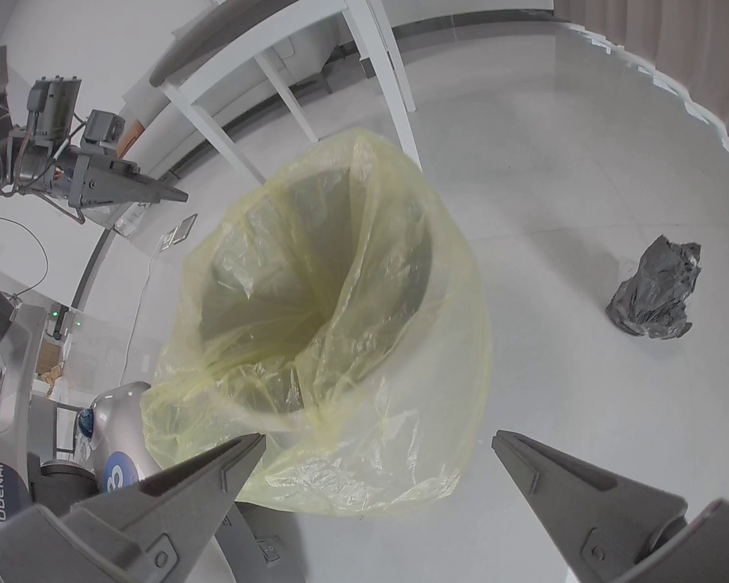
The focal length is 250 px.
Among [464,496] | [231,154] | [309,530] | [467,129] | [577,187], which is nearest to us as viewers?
[464,496]

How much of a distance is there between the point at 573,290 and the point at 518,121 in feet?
1.563

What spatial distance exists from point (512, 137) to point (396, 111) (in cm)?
31.4

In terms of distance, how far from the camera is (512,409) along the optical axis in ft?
0.872

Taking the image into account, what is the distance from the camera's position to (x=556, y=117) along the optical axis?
45.6cm

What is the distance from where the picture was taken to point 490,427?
26.7cm

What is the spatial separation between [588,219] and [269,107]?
1765mm

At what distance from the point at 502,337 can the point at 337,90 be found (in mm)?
1296

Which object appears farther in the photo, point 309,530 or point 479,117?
point 479,117

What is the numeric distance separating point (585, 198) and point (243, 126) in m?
1.820

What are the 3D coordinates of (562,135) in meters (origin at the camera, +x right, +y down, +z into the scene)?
(0.455, -0.379, 0.424)

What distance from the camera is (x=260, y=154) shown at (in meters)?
0.960

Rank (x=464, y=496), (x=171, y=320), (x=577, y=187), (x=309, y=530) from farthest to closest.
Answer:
1. (x=171, y=320)
2. (x=577, y=187)
3. (x=309, y=530)
4. (x=464, y=496)

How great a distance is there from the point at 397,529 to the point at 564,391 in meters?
0.294

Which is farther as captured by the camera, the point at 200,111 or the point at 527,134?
the point at 527,134

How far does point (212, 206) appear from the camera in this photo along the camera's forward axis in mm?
920

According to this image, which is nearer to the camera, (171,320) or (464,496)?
(464,496)

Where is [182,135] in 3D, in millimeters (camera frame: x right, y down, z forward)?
(-1043, -909, 1103)

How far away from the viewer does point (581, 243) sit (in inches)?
12.42

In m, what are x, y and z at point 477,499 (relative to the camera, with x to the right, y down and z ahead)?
(0.143, 0.262, 0.230)

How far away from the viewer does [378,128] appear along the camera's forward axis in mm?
686

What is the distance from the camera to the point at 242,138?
1.235 m

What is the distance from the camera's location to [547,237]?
0.345m
